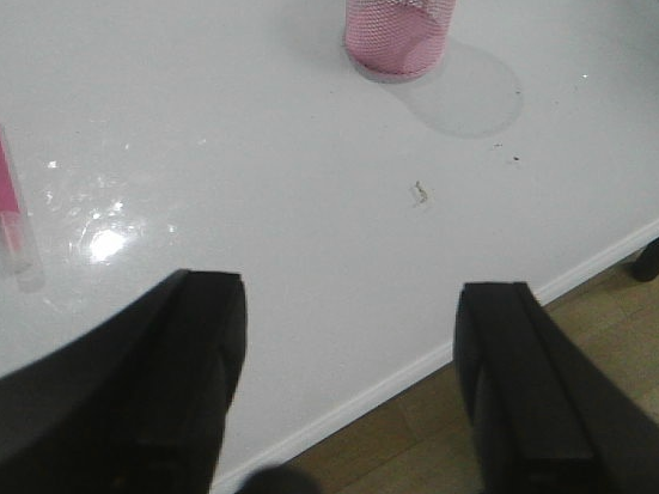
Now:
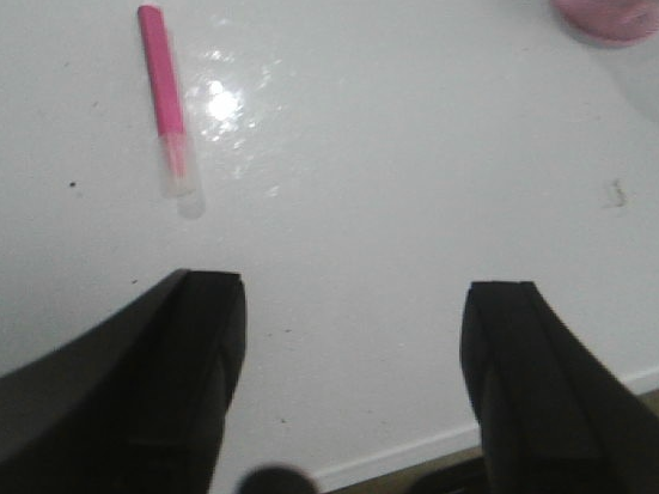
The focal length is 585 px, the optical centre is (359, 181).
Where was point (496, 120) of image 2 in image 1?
[314, 153]
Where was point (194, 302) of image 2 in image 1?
on the gripper
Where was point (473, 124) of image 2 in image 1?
[293, 160]
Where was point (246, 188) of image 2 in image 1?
[86, 251]
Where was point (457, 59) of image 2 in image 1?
[273, 109]
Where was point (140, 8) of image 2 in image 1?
out of view
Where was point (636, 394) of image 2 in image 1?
hidden
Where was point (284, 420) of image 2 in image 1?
hidden
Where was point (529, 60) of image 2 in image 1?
[335, 101]
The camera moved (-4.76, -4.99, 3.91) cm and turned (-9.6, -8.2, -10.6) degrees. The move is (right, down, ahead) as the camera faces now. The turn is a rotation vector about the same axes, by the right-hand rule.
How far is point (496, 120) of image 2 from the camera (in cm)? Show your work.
Same point in image 1: (314, 153)
Lens distortion: small
Without the rotation = (314, 153) rotated by (9.6, 8.2, 10.6) degrees = (413, 53)
Disparity in x = 413 − 496 = -83 px
Pixels from centre = 413 − 359 = 54 px
Depth = (focal length × move right − pixels from centre × move ahead) ÷ disparity = (585 × (-4.76) − 54 × 3.91) ÷ (-83) = (-2784.6 − 211.14) ÷ (-83) = -2995.74 ÷ (-83) = 36.1 cm
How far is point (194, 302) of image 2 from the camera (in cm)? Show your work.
Same point in image 1: it moves with the camera, so can't triangulate
Depth ≈ 10.3 cm
